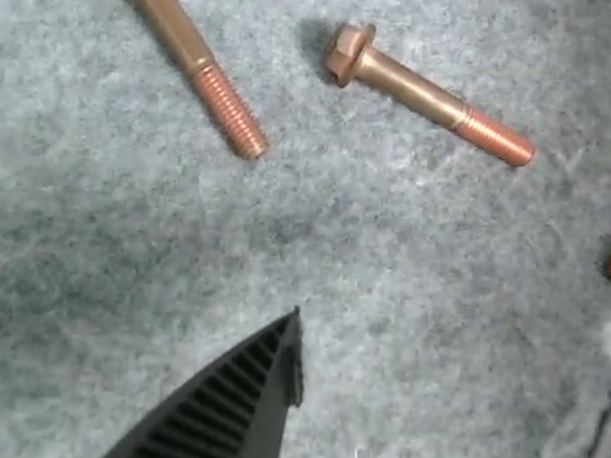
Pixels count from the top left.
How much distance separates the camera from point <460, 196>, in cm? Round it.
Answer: 18
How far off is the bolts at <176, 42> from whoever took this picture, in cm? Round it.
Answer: 16
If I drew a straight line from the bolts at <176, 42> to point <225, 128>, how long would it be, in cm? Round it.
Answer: 3
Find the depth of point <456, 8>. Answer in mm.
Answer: 199
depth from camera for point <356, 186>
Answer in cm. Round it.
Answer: 18
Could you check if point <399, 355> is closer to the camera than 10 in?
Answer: Yes
